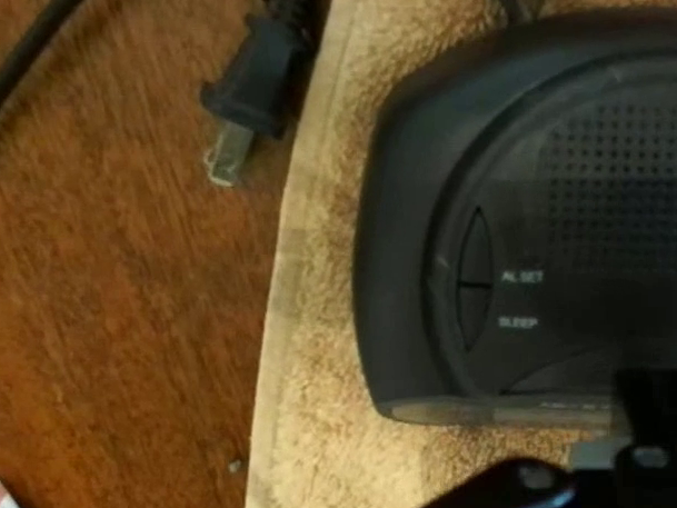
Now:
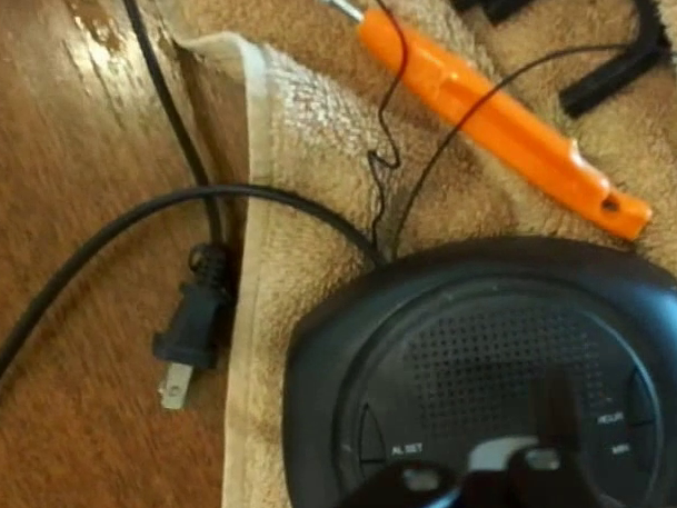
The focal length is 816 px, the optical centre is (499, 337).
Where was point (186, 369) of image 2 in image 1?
[243, 135]
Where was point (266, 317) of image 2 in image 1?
[355, 79]
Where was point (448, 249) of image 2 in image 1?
[617, 15]
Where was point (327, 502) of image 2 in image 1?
[405, 333]
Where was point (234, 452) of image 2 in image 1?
[287, 254]
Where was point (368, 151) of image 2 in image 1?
out of view
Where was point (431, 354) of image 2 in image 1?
[581, 156]
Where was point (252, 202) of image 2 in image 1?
out of view
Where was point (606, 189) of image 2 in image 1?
out of view
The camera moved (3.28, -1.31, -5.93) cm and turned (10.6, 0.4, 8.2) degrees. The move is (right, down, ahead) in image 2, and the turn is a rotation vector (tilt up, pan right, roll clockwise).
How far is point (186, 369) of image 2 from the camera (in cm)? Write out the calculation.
Match in image 1: (243, 135)
Lens distortion: small
With the camera's turn undone = (243, 135) rotated by (-10.6, -0.4, -8.2) degrees = (228, 327)
Shift in x = 228 - 186 = 42 px
Pixels from centre = 228 - 499 = -271 px
Depth = (focal length · move right - pixels from centre · move ahead) / shift = (816 · 3.28 - (-271) · (-5.93)) / 42 = (2676.48 - 1607.03) / 42 = 1069.45 / 42 = 25.5 cm
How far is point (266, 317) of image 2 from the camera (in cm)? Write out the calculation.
Match in image 1: (355, 79)
Lens distortion: small
With the camera's turn undone = (355, 79) rotated by (-10.6, -0.4, -8.2) degrees = (331, 259)
Shift in x = 331 - 266 = 65 px
Pixels from centre = 331 - 499 = -168 px
Depth = (focal length · move right - pixels from centre · move ahead) / shift = (816 · 3.28 - (-168) · (-5.93)) / 65 = (2676.48 - 996.24) / 65 = 1680.24 / 65 = 25.8 cm
